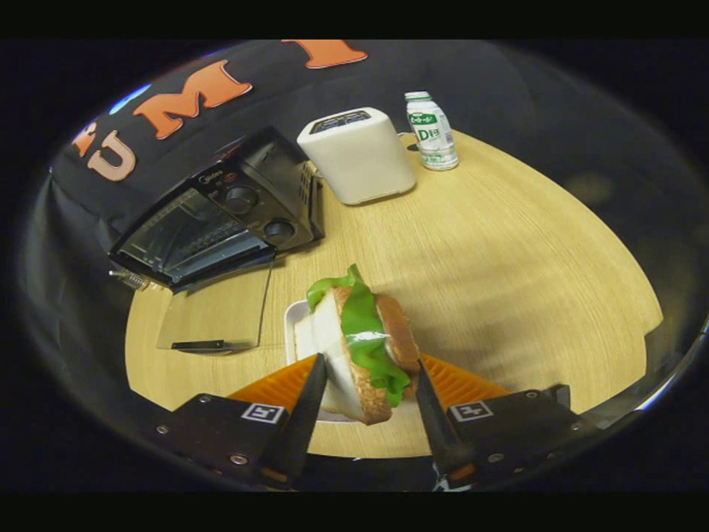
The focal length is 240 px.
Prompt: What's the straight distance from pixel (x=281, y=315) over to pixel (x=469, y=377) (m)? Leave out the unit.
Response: 0.26

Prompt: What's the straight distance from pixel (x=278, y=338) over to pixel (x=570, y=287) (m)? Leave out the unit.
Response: 0.36

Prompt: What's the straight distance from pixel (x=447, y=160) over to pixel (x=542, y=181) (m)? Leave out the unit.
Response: 0.16

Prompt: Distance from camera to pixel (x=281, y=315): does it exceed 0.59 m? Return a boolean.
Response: false

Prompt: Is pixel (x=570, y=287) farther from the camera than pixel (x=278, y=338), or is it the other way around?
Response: pixel (x=278, y=338)

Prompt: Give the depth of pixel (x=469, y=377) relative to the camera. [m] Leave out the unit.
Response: 0.10

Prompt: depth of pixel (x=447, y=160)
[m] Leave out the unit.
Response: 0.34

